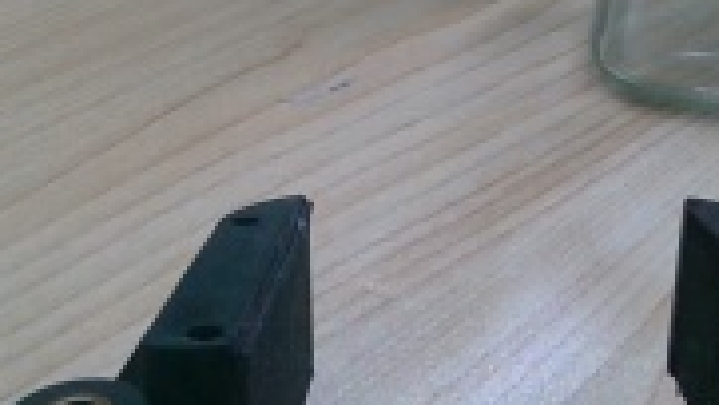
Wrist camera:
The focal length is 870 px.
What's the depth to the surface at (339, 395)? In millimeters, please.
Approximately 149 millimeters
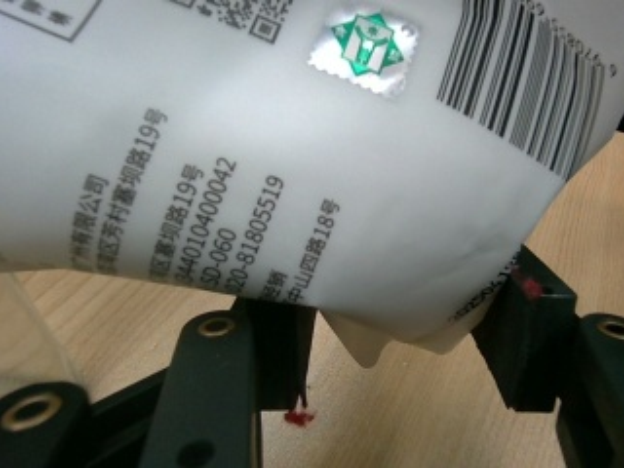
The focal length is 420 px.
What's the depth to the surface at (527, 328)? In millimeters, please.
Approximately 67 millimeters
